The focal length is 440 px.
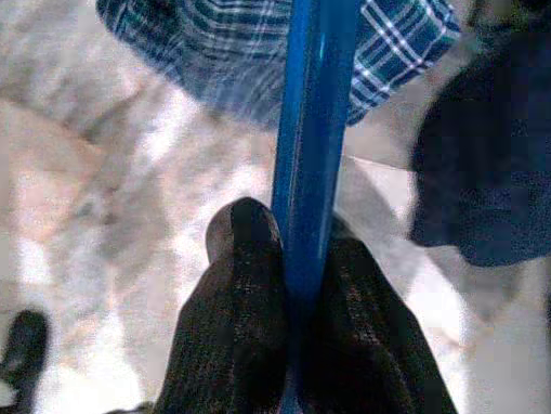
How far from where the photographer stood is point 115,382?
26.80 inches

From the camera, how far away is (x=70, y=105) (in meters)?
0.798

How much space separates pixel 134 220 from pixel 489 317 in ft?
2.112

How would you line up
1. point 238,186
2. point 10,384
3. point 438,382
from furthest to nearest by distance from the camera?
1. point 238,186
2. point 10,384
3. point 438,382

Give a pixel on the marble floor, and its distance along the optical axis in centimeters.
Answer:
(46,180), 75.2 centimeters

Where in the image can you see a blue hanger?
(312, 114)

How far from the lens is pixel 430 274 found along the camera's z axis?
2.577 ft

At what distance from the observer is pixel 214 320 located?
6.0 cm

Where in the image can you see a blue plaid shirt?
(230, 27)

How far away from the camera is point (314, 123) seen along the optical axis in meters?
0.067

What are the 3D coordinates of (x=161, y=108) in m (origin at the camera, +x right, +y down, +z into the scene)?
(-0.213, -0.184, 0.812)

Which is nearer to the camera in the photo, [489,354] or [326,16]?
[326,16]

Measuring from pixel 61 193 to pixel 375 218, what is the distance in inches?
21.98

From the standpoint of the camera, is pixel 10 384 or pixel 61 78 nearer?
pixel 10 384

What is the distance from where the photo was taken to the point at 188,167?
2.577 ft

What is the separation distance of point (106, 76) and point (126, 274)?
0.382 metres

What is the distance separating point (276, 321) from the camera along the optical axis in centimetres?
6.0

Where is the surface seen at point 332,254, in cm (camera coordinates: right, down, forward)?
(0.9, 0.8, 7.2)

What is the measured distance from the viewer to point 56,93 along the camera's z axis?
803 millimetres

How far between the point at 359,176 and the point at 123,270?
17.74 inches
